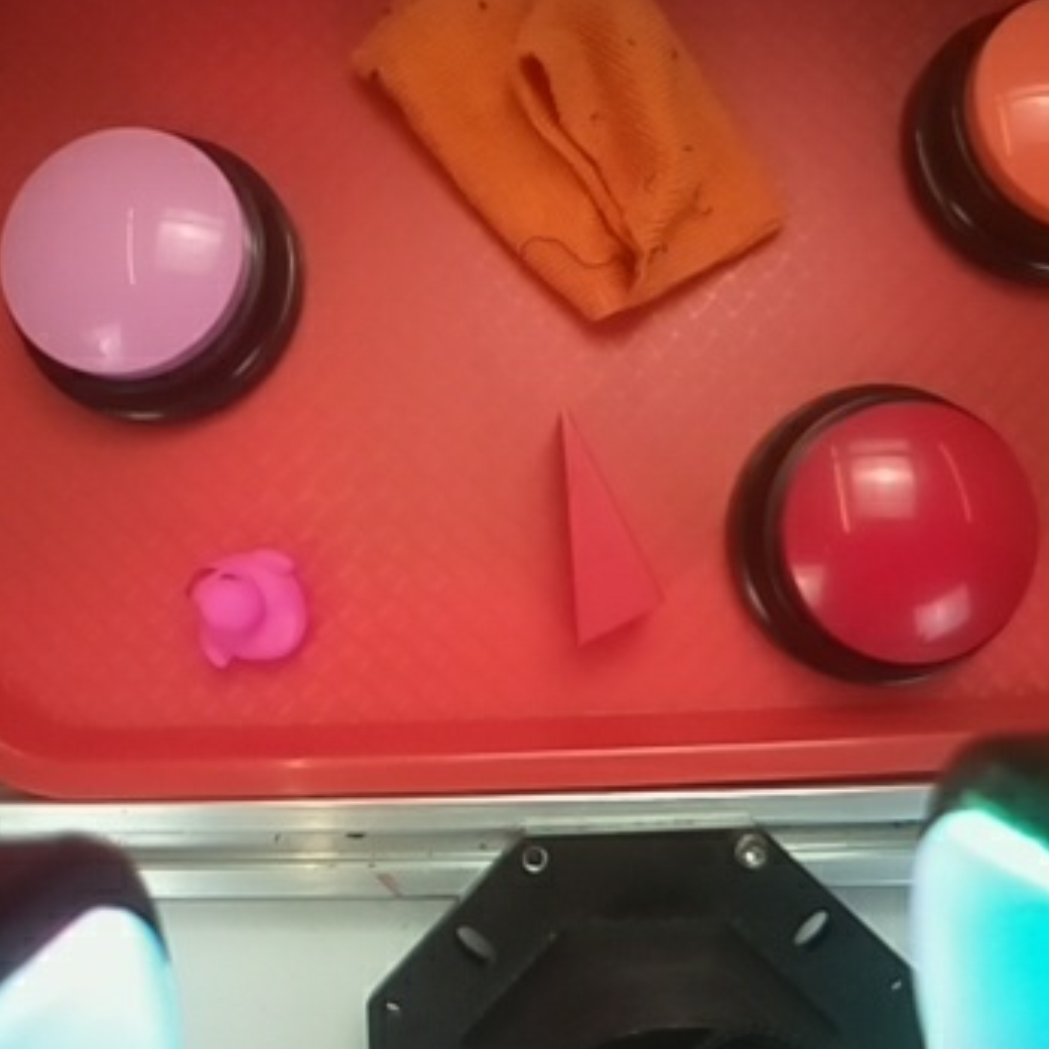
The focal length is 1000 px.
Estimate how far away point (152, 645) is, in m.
0.29
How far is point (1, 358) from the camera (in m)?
0.29
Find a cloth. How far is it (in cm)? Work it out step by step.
Position in the image: (554, 89)
Edges: (467, 197), (681, 44)
Span in the image = √((681 - 467)² + (197 - 44)²) = 263 px
Real span ≈ 7.6 cm
Distance = focal length · real span / span in the image = 1000 · 7.6 / 263 = 28.9 cm
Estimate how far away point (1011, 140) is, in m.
0.27
